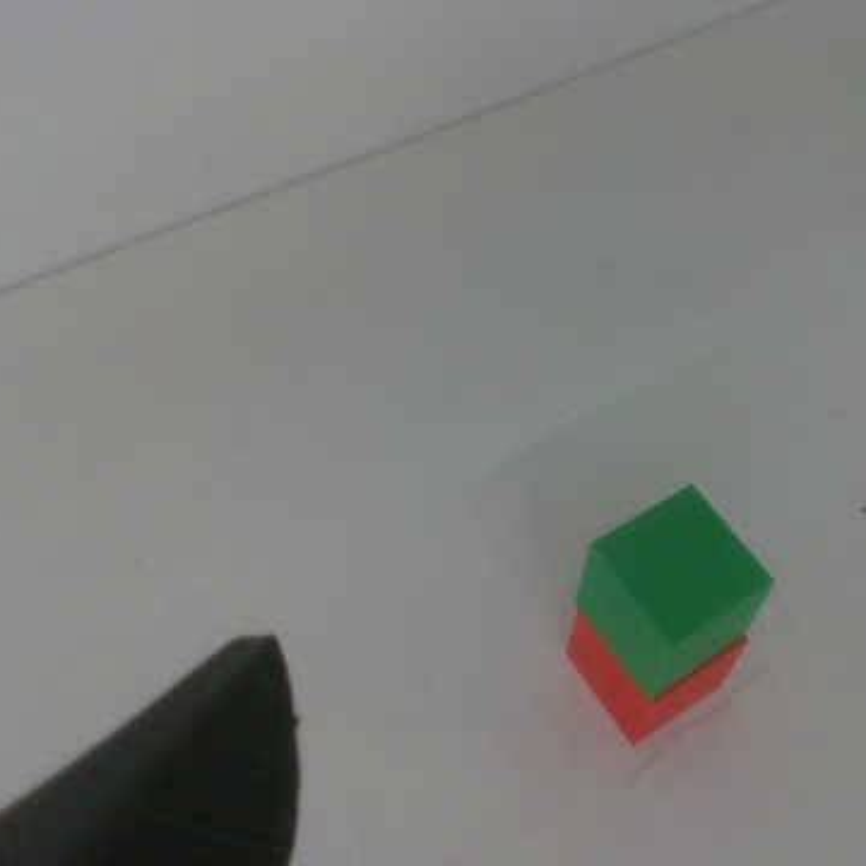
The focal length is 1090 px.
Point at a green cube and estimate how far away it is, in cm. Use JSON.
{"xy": [674, 580], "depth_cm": 40.0}
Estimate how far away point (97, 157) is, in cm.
54.0
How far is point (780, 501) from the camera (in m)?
0.582
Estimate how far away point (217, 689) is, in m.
0.103
